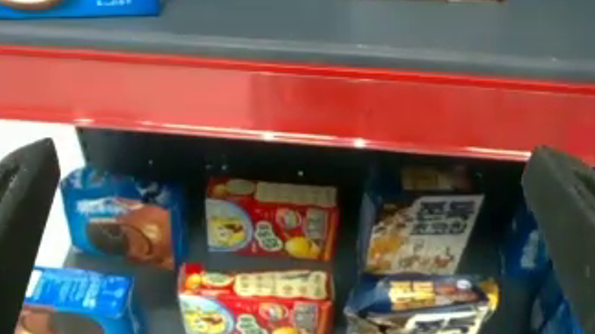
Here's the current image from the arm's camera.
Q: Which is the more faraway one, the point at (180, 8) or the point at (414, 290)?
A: The point at (414, 290).
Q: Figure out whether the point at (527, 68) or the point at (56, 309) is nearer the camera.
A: The point at (527, 68).
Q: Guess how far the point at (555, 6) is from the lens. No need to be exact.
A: 14 inches.
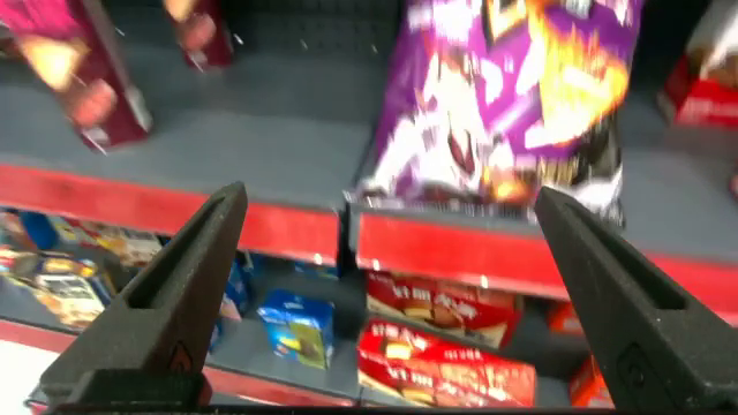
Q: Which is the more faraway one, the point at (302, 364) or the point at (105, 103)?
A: The point at (302, 364).
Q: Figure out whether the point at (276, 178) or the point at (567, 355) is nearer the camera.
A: The point at (276, 178).
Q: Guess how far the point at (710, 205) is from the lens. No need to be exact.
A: 11 inches.
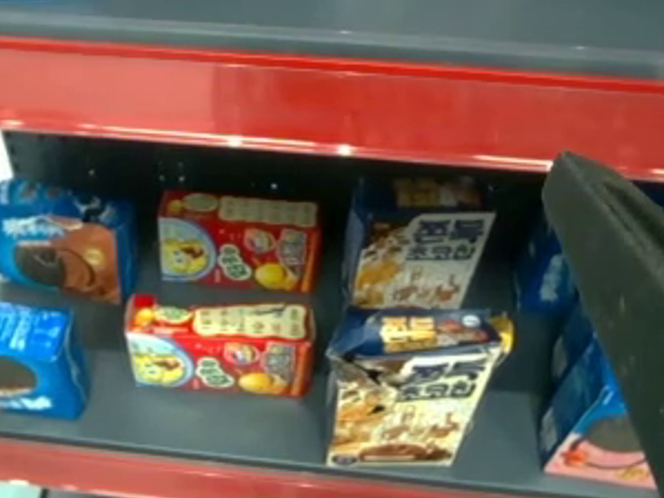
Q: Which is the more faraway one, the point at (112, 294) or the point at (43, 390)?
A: The point at (112, 294).
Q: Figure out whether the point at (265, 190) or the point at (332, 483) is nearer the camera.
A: The point at (332, 483).
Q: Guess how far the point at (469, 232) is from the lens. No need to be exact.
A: 25 inches.
